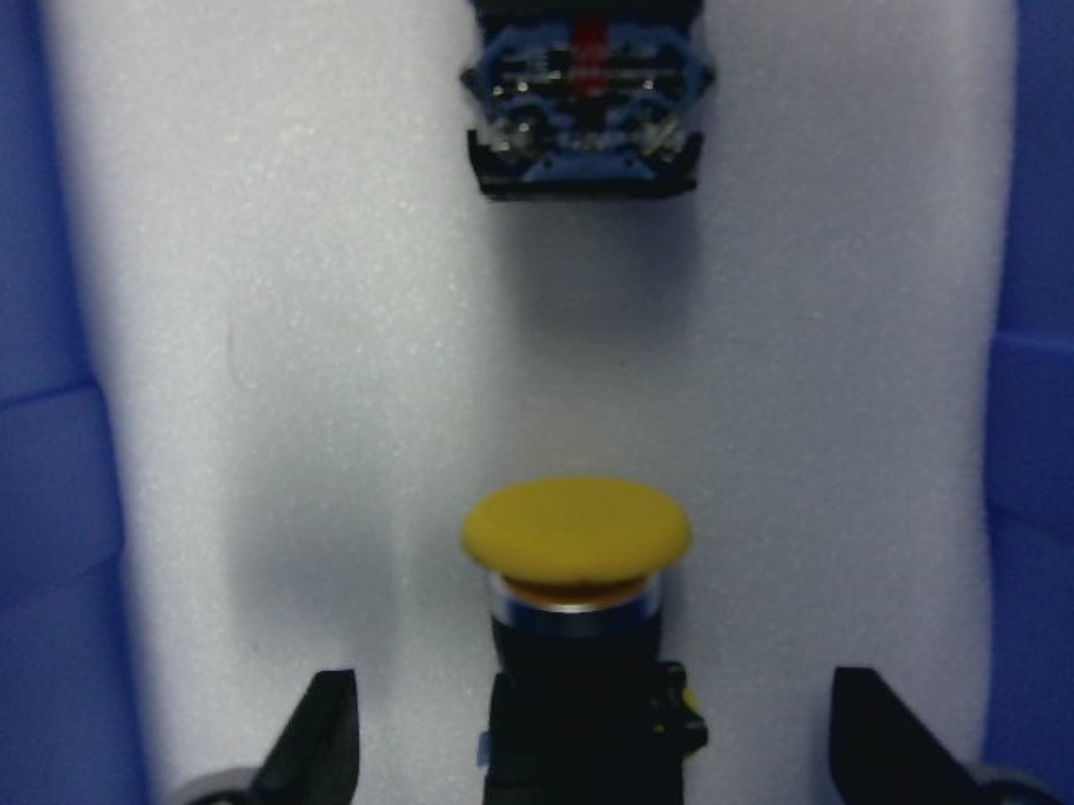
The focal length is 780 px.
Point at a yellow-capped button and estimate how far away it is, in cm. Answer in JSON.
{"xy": [557, 532], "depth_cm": 13.1}
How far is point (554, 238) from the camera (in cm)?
14.5
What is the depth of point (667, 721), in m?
0.132
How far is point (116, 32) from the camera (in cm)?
13.8
